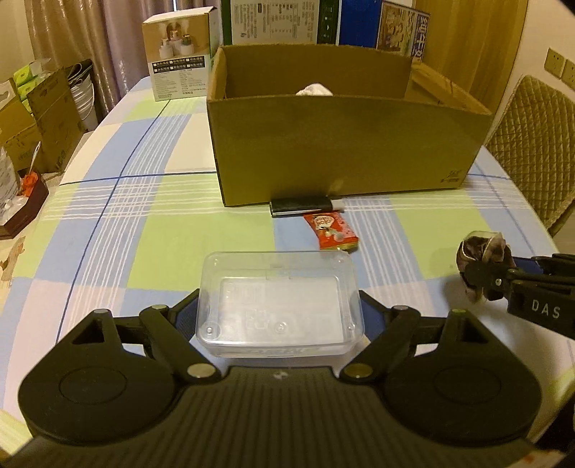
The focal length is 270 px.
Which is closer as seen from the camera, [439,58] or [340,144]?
[340,144]

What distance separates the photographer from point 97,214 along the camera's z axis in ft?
0.934

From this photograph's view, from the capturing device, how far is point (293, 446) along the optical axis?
1.47 inches

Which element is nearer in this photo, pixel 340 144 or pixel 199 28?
pixel 340 144

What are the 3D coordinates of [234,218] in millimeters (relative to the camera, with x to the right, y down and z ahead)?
(-50, -11, 285)

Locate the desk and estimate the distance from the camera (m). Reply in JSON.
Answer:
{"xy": [143, 223], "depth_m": 0.278}

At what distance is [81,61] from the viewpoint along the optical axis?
1020mm

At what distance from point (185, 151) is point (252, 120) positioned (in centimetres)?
19.1

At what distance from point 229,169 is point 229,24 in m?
0.311

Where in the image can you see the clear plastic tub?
(279,306)

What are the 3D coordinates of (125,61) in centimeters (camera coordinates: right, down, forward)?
(-88.8, -95.5, 111.9)

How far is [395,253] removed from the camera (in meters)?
0.261

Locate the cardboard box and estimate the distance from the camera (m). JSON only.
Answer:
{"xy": [341, 143], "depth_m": 0.247}

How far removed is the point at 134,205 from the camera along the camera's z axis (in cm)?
29.6

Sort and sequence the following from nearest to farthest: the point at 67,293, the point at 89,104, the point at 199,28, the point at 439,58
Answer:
the point at 67,293, the point at 199,28, the point at 439,58, the point at 89,104

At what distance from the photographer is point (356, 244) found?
255 millimetres

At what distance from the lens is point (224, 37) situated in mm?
375

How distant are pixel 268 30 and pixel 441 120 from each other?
32.8cm

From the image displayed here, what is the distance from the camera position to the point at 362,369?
0.197 feet

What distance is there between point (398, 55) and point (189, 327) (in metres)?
0.482
